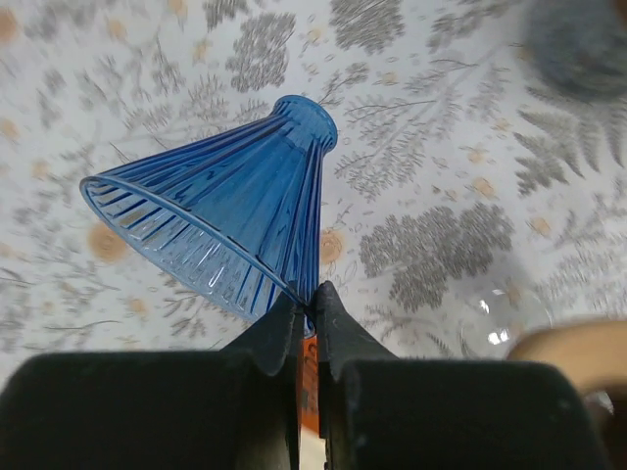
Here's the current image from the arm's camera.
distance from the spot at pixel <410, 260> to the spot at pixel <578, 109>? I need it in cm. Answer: 18.2 cm
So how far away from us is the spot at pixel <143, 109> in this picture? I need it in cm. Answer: 33.6 cm
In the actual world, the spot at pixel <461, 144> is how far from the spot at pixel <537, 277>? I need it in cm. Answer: 13.3 cm
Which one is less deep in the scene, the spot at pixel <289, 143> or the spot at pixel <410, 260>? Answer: the spot at pixel <289, 143>
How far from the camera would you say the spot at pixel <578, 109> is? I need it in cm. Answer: 30.6 cm
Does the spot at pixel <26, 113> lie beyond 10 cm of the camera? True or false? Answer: true
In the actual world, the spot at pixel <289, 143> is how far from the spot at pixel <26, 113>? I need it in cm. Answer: 33.0 cm
